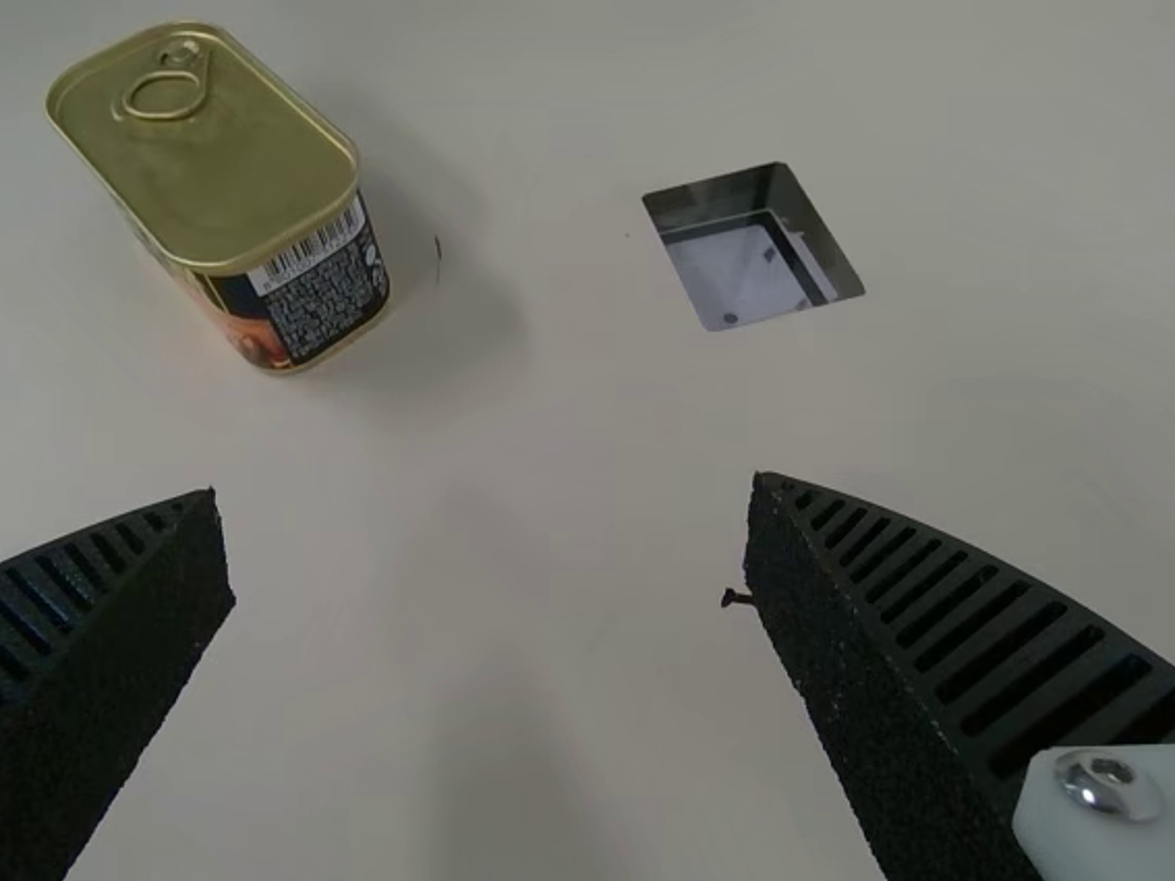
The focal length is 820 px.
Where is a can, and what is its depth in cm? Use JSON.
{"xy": [233, 181], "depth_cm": 21.7}
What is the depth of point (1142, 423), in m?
0.23
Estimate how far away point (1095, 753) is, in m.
0.06
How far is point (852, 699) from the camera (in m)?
0.09
